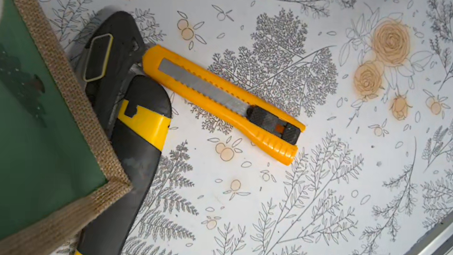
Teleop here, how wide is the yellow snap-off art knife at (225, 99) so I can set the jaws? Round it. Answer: It measures about 1 inch.
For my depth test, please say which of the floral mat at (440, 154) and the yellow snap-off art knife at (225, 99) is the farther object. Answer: The floral mat, it's more distant.
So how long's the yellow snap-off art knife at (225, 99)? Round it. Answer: Somewhere around 5 inches.
